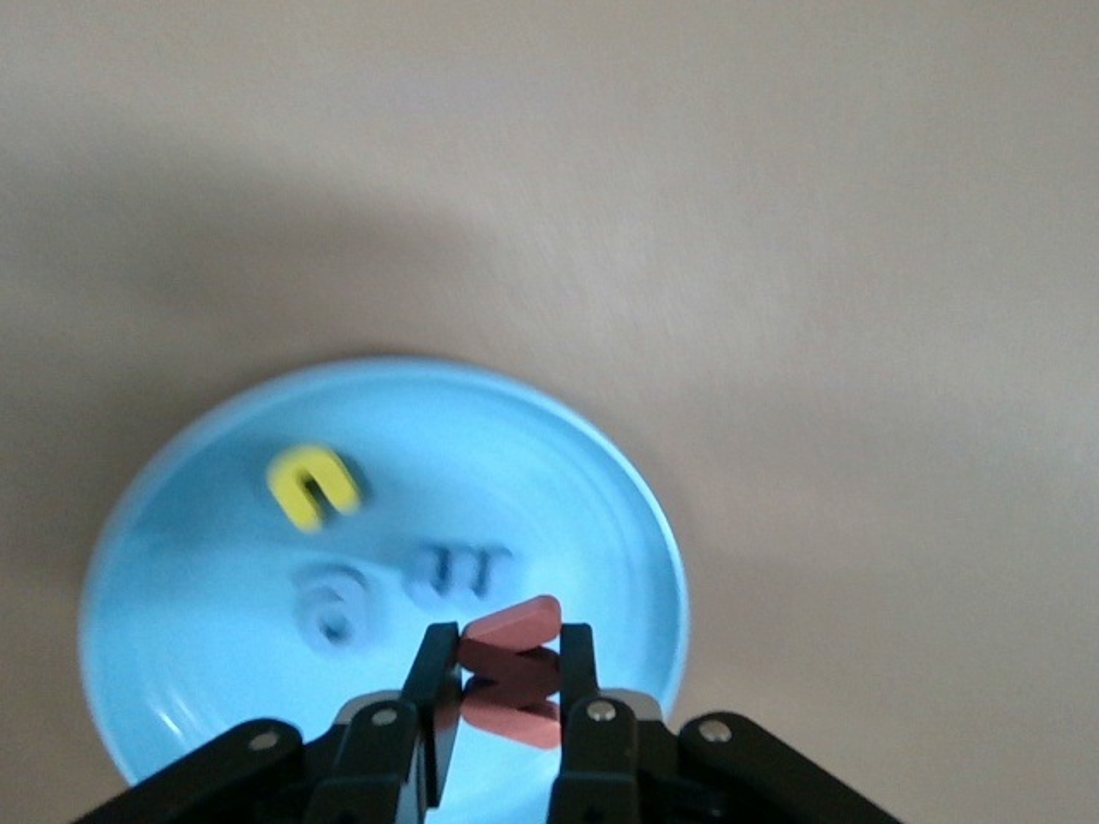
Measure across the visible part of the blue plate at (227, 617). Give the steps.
Actual size: about 18.1 cm
Opposite edges: (85, 591), (662, 515)
Size in pixels = sqrt((662 - 85)^2 + (591 - 515)^2) = 582 px
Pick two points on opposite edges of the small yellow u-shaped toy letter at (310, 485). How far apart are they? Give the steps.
Actual size: about 2.4 cm
Opposite edges: (278, 504), (344, 467)
Size in pixels = sqrt((344 - 278)^2 + (504 - 467)^2) = 76 px
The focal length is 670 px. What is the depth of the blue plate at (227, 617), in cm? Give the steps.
Distance from the camera = focal length * actual size / size in pixels = 670 * 18.1 / 582 = 20.8 cm
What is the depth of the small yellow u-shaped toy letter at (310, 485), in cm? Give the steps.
Distance from the camera = focal length * actual size / size in pixels = 670 * 2.4 / 76 = 21.2 cm
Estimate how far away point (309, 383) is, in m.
0.20
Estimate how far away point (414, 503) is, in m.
0.23
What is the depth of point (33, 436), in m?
0.21
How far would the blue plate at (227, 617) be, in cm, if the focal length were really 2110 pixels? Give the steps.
Distance from the camera = focal length * actual size / size in pixels = 2110 * 18.1 / 582 = 65.6 cm
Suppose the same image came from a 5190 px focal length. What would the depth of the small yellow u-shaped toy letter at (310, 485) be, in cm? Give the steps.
Distance from the camera = focal length * actual size / size in pixels = 5190 * 2.4 / 76 = 163.9 cm
